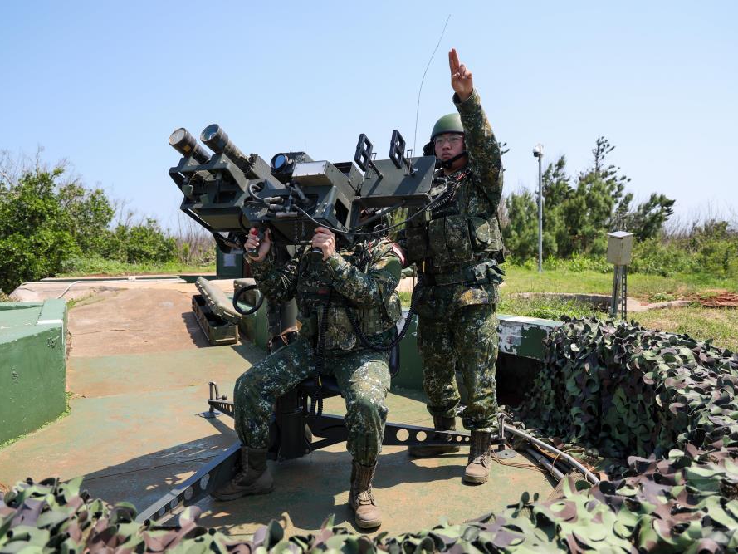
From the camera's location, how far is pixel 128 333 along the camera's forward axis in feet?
28.0

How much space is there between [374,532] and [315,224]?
1579mm

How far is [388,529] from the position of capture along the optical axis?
296 cm

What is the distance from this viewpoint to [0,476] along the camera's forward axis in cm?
370

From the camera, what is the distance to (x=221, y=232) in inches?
137

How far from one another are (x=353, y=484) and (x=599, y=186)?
2390 cm

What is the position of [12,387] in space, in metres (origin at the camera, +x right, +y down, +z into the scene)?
(-2.55, 0.79, 4.27)

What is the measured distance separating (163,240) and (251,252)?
1170 inches

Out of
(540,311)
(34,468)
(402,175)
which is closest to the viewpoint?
(402,175)

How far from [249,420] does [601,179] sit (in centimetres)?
2493

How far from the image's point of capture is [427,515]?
3.10m

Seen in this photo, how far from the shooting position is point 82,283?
15.1 meters

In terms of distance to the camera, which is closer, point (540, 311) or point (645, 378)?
point (645, 378)

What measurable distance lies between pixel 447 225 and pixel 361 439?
142 centimetres

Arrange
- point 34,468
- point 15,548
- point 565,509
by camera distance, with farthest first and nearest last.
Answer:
point 34,468
point 565,509
point 15,548

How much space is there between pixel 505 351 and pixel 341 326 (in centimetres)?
212

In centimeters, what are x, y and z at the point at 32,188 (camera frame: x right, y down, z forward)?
(-1146, -303, 2030)

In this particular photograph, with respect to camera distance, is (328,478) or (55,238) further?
(55,238)

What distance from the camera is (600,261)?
20667 millimetres

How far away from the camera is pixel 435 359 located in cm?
387

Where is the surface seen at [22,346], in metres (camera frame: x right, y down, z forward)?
(-2.55, 0.51, 4.38)

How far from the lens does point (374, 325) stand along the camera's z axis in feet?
10.8
